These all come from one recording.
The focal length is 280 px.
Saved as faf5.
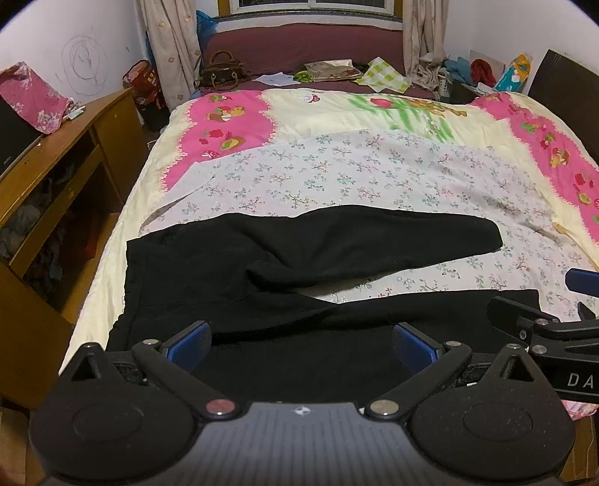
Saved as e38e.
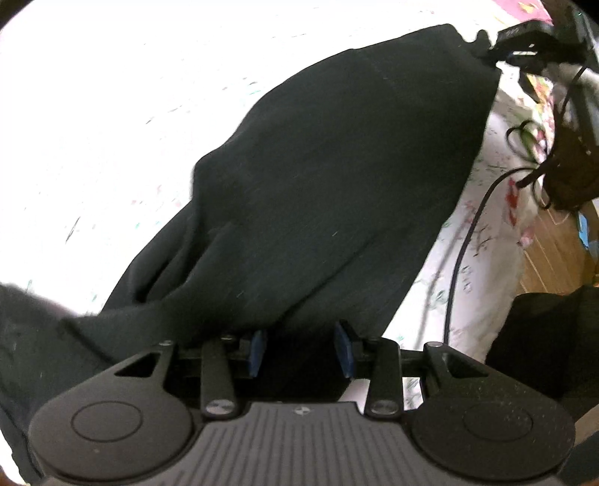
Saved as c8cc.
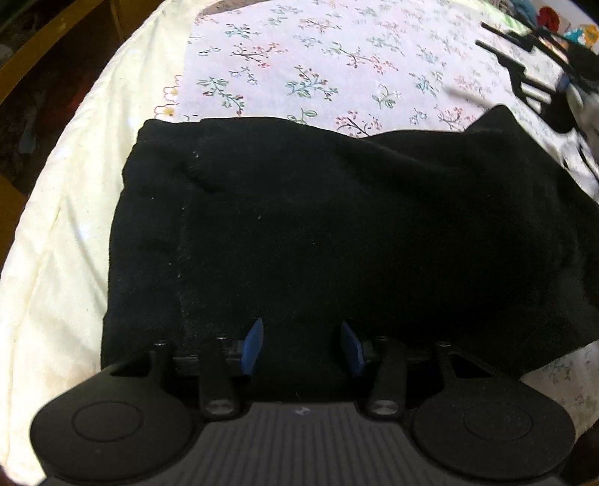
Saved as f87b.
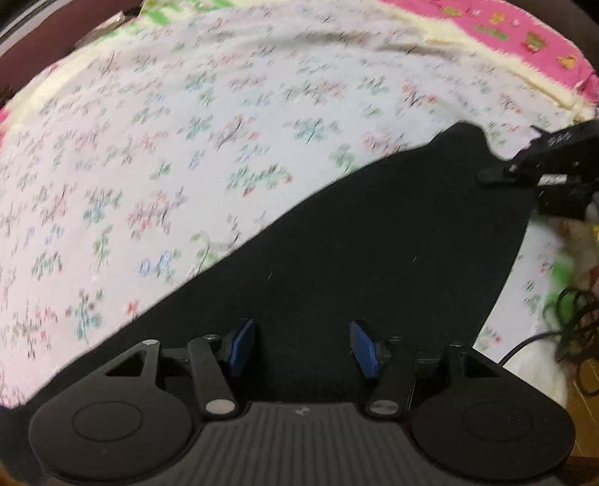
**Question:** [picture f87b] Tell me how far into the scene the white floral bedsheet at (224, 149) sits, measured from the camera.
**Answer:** approx. 0.221 metres

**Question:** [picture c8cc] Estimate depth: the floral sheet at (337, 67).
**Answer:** approx. 0.218 metres

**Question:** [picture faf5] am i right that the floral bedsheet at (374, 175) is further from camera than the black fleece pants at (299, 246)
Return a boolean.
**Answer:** true

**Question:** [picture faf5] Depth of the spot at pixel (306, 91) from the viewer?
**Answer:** approx. 0.963 metres

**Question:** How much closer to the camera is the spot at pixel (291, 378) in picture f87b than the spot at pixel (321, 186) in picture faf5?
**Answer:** 0.492 metres

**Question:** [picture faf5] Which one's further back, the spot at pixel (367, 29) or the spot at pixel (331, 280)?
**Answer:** the spot at pixel (367, 29)

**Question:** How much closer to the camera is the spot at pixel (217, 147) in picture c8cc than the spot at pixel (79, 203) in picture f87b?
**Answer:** 0.058 metres

